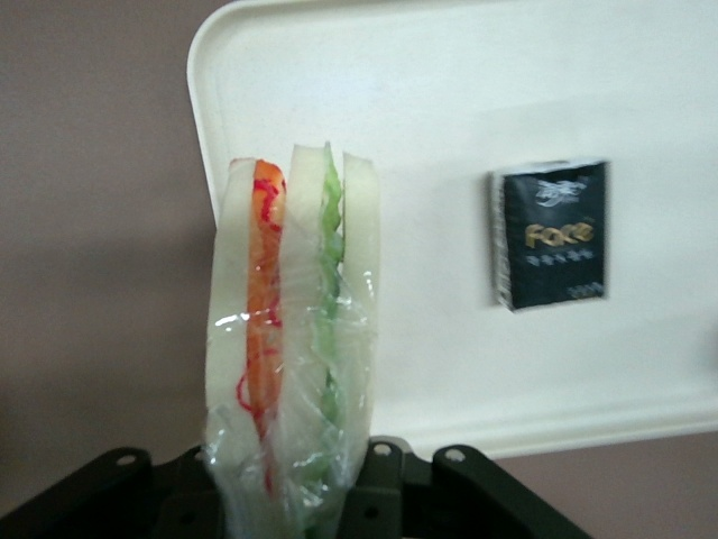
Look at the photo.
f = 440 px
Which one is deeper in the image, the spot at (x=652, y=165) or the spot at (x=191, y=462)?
The spot at (x=652, y=165) is the farther one.

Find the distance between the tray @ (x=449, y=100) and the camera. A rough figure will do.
0.23 metres or so.

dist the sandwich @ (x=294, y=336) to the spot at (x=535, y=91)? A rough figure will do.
Estimated: 0.19 metres.

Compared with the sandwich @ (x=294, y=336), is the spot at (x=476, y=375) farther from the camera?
Yes

